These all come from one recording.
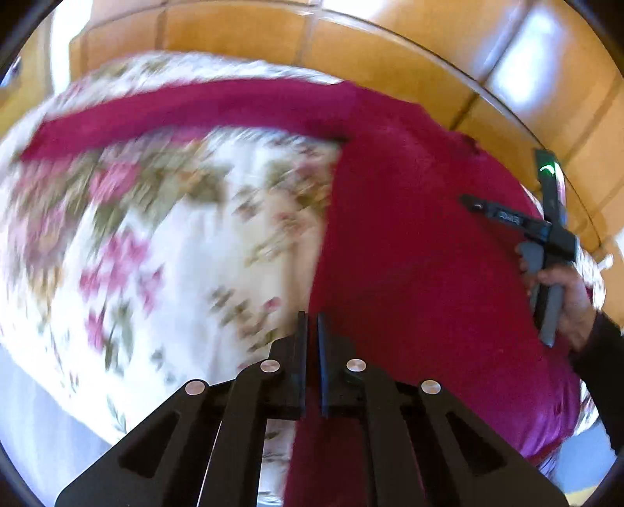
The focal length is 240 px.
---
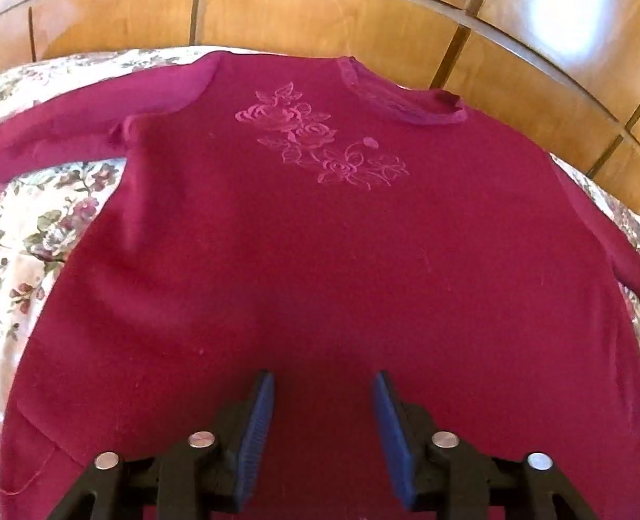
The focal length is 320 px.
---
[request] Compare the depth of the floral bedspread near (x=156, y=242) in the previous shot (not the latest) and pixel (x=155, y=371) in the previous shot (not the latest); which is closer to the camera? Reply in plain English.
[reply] That's pixel (x=155, y=371) in the previous shot (not the latest).
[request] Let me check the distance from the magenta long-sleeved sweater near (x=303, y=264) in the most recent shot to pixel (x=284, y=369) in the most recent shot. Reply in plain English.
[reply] It comes to 52 mm.
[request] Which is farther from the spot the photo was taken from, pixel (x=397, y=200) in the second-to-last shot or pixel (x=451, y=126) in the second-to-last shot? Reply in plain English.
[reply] Farther: pixel (x=451, y=126) in the second-to-last shot
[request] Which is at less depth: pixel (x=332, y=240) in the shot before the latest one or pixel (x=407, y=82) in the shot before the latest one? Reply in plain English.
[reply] I'd say pixel (x=332, y=240) in the shot before the latest one.
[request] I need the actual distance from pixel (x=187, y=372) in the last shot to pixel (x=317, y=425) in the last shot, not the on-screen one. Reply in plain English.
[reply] Roughly 54 mm.
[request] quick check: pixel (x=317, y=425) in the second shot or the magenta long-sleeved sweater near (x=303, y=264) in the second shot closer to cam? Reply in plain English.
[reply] Pixel (x=317, y=425) in the second shot sits closer.
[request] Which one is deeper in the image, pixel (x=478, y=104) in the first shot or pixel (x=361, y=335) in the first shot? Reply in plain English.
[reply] I'd go with pixel (x=478, y=104) in the first shot.
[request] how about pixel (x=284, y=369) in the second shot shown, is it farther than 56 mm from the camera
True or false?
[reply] true
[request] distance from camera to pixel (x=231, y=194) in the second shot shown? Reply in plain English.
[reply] It's about 169 mm away.
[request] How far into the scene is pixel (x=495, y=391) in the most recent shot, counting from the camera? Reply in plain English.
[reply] Close to 135 mm.
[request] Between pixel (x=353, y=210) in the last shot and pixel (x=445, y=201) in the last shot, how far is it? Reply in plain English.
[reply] That's roughly 76 mm.
